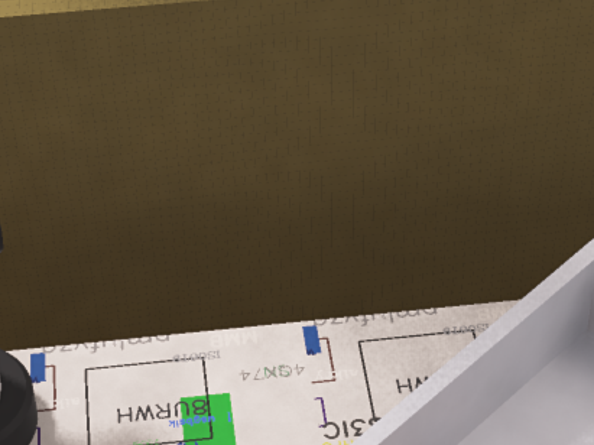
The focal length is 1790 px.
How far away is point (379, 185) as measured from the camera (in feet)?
4.531

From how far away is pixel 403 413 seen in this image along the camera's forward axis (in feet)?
3.692

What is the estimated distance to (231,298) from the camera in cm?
144.6

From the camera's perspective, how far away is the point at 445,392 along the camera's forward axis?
114.6cm

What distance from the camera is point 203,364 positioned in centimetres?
126.1

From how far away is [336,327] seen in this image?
128.5cm

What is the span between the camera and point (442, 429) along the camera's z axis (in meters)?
1.170

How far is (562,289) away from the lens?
1.208 m
